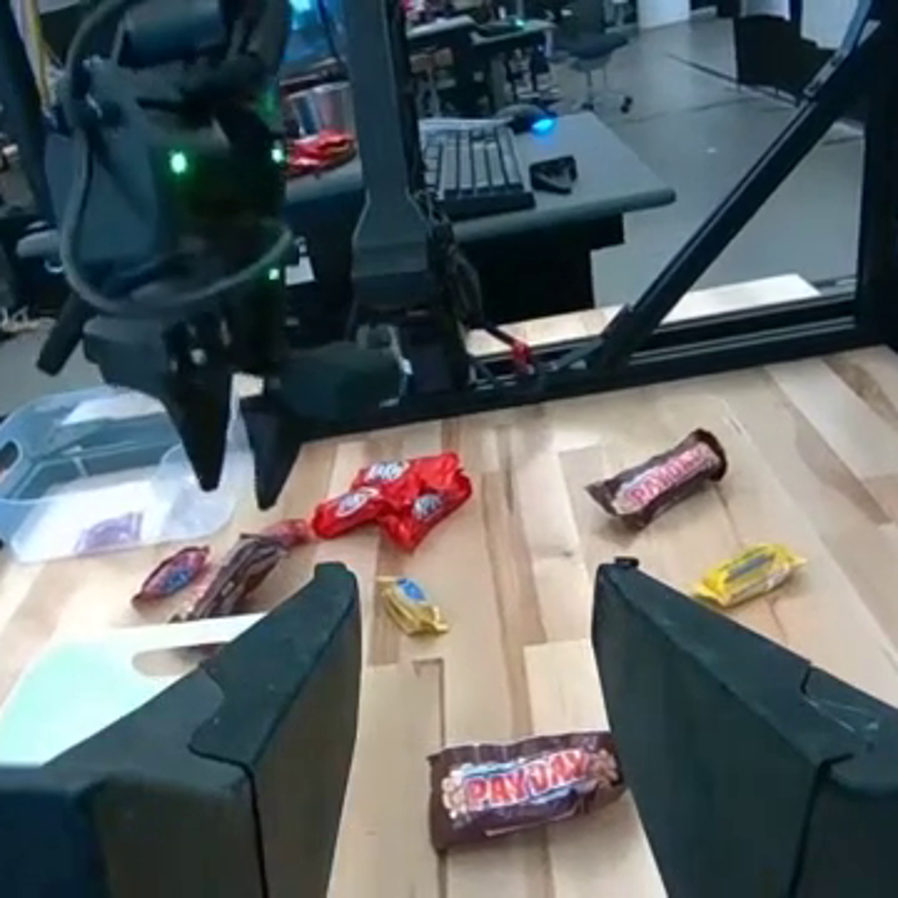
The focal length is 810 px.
### How much higher or lower than the tool line is the dark brown candy bar at (x=512, y=786), as seen by the wrist camera?
18.8 cm down.

### how much distance between gripper fingers and the yellow candy at (x=412, y=612)
About 36.4 cm.

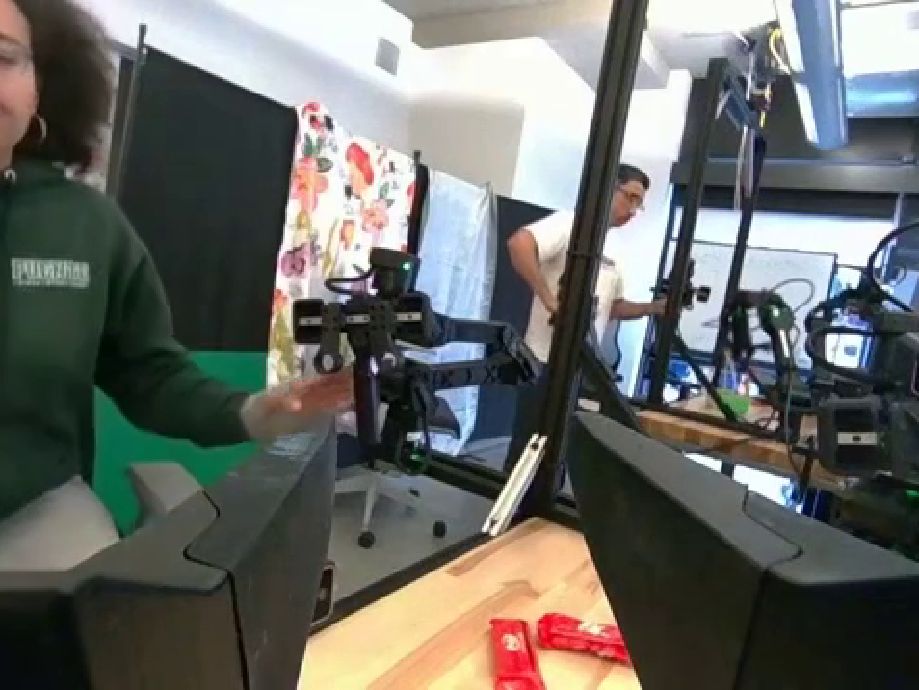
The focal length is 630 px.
### How much higher or lower than the tool line is the red candy bar at (x=509, y=662), as seen by the wrist camera?
33.7 cm down.

